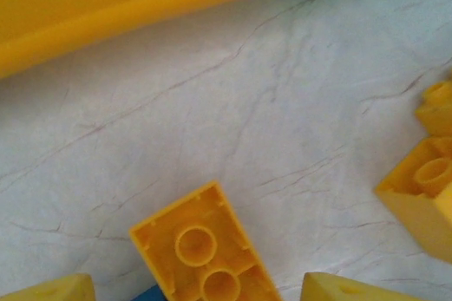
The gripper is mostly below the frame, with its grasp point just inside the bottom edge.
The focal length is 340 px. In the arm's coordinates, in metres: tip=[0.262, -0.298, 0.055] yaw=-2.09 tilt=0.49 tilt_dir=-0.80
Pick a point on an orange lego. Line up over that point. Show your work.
Orange lego: at (200, 256)
Going straight down, the gripper lands at: (190, 274)
Gap right in the image ≈ 0.003 m
Gap up in the image ≈ 0.006 m
Image right, in the arm's axes = (cos(yaw), sin(yaw)) = (cos(-2.09), sin(-2.09)) = (-0.496, -0.868)
Image up, in the arm's axes = (-sin(yaw), cos(yaw)) = (0.868, -0.496)
Move = gap right × image right + gap up × image up = 0.003 × (-0.496, -0.868) + 0.006 × (0.868, -0.496) = (0.004, -0.006) m
Goal = tip + move = (0.262, -0.298) + (0.004, -0.006) = (0.266, -0.304) m
Distance to move = √(0.004² + (-0.006)²) = 0.007 m
Already lined up (within 0.02 m)? 0.007 < 0.02, so yes
